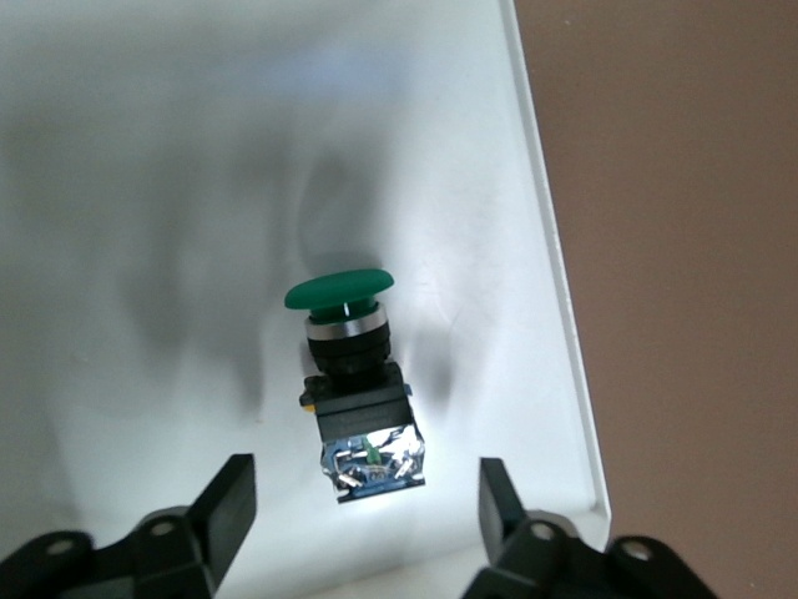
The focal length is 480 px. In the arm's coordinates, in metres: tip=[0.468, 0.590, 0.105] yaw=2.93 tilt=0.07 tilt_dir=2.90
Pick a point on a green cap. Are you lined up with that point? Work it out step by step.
Green cap: at (342, 296)
Going straight down, the gripper lands at: (369, 460)
Offset right in the picture ≈ -0.008 m
Offset up in the picture ≈ 0.061 m
Picture right, in the arm's axes = (cos(yaw), sin(yaw)) = (cos(2.93), sin(2.93)) = (-0.978, 0.210)
Picture up, in the arm's axes = (-sin(yaw), cos(yaw)) = (-0.210, -0.978)
Move = offset right · picture right + offset up · picture up = -0.008 · (-0.978, 0.210) + 0.061 · (-0.210, -0.978) = (-0.005, -0.061) m
New position = tip + move = (0.468, 0.590) + (-0.005, -0.061) = (0.463, 0.529) m
Distance to move = √((-0.005)² + (-0.061)²) = 0.061 m
Lined up (within 0.02 m)? 0.061 ≥ 0.02, so no
